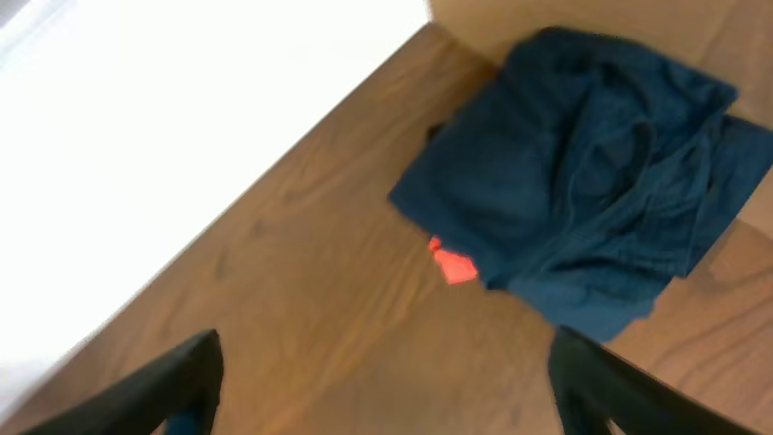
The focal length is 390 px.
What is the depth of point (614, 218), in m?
0.38
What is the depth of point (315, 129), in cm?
68.6
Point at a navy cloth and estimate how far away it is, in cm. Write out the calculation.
Position in the image: (581, 181)
Opposite edges: (490, 287), (681, 65)
Span in pixels = sqrt((681 - 490)^2 + (287 - 65)^2) = 293 px
Actual span: about 27.2 cm
Distance = focal length * actual span / span in pixels = 390 * 27.2 / 293 = 36.2 cm
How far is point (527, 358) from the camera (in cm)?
46.4
